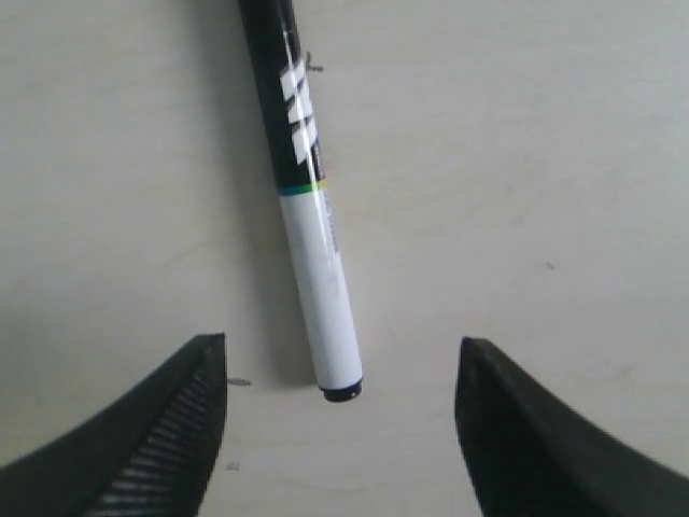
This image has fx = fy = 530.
In this picture, how far from the camera is the marker at column 313, row 215?
Answer:
~0.155 metres
i need the depth for pixel column 664, row 257
Answer:
~0.184 metres
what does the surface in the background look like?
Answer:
it's a flat, pale surface with a few small dark marks on it.
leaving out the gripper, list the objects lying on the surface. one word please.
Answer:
marker
In this image, which is closer: pixel column 576, row 492 or pixel column 118, row 334?
Answer:
Pixel column 576, row 492
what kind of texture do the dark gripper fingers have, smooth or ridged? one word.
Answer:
ridged
Estimate depth: pixel column 87, row 331.
Answer:
~0.169 metres
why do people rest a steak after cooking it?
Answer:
resting helps the meat hold onto its juices when it's cut.
